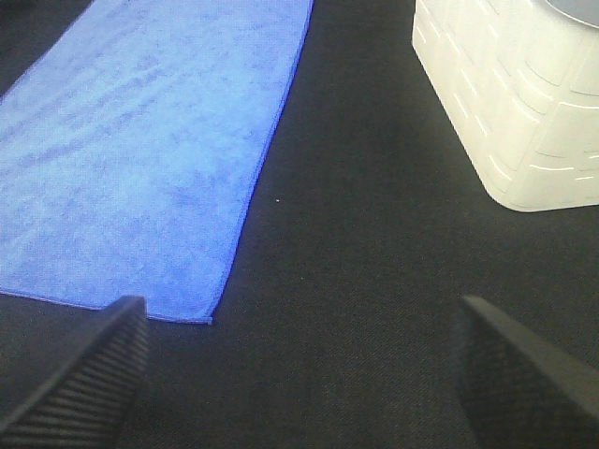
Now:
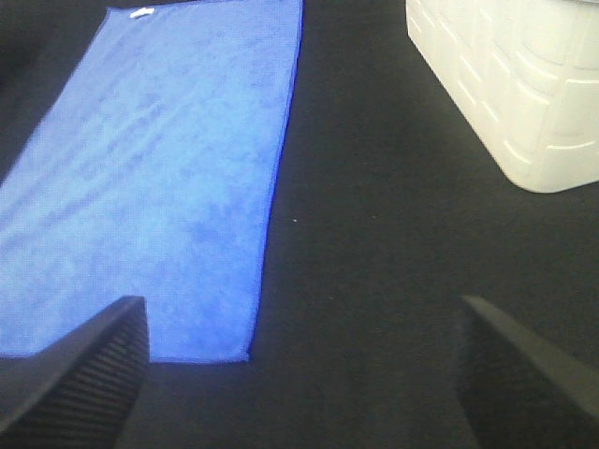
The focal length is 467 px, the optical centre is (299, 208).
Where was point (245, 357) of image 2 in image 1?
[208, 321]
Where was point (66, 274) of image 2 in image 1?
[37, 217]
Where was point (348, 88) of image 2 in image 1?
[347, 85]
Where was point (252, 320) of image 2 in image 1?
[221, 288]
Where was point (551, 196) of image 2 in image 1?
[524, 215]
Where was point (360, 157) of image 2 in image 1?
[350, 151]
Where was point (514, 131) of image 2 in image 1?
[500, 146]
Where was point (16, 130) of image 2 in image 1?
[5, 68]
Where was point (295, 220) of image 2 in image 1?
[278, 200]
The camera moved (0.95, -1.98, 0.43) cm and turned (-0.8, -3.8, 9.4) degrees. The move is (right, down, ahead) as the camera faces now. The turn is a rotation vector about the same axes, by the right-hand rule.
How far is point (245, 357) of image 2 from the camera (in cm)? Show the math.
In image 1: (208, 321)
Lens distortion: small
With the camera's turn undone = (208, 321) rotated by (0.8, 3.8, -9.4) degrees = (259, 324)
Parallax in y = 324 − 357 = -33 px
Pixels from centre = 324 − 208 = 116 px
Depth = (focal length × move down − pixels from centre × move ahead) ÷ parallax = (467 × (-1.98) − 116 × 0.43) ÷ (-33) = (-924.66 − 49.88) ÷ (-33) = -974.54 ÷ (-33) = 29.5 cm
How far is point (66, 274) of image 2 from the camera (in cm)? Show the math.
In image 1: (37, 217)
Lens distortion: small
With the camera's turn undone = (37, 217) rotated by (0.8, 3.8, -9.4) degrees = (81, 249)
Parallax in y = 249 − 274 = -25 px
Pixels from centre = 249 − 208 = 41 px
Depth = (focal length × move down − pixels from centre × move ahead) ÷ parallax = (467 × (-1.98) − 41 × 0.43) ÷ (-25) = (-924.66 − 17.63) ÷ (-25) = -942.29 ÷ (-25) = 37.7 cm
